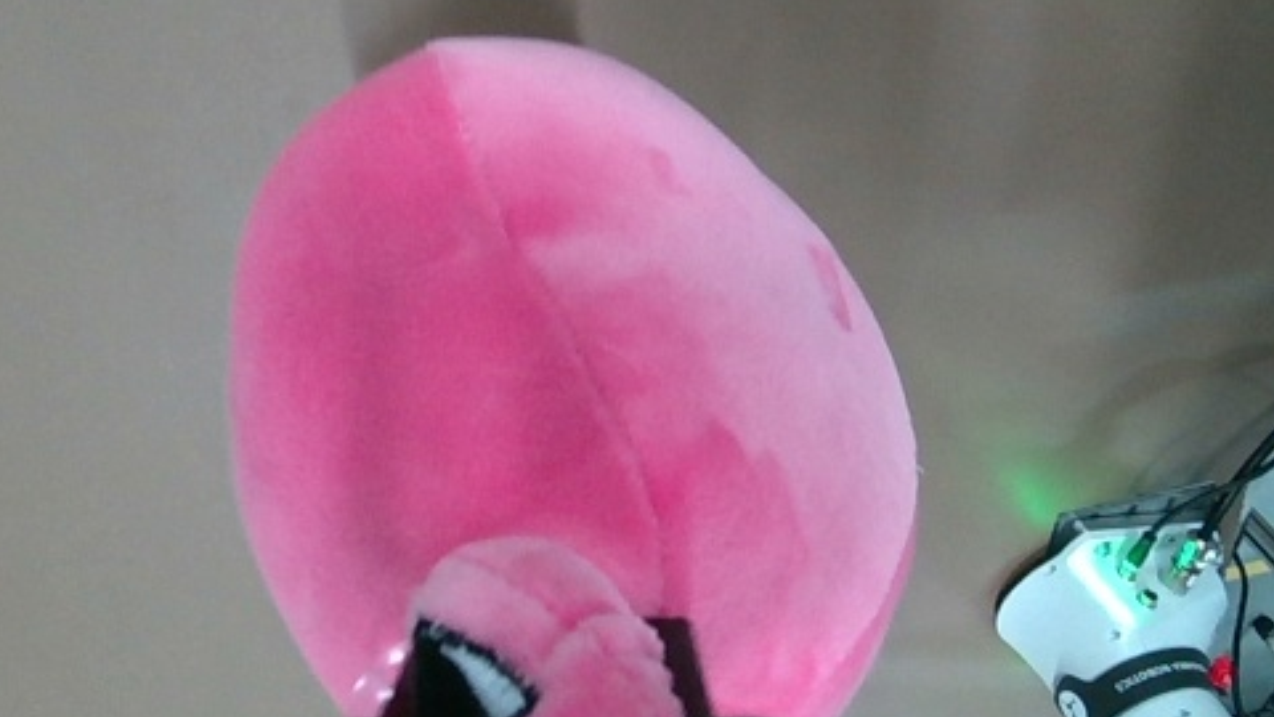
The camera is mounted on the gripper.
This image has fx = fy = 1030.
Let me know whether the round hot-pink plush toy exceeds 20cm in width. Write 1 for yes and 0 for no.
0

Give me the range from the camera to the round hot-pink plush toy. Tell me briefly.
Roughly 16.5cm from the viewpoint.

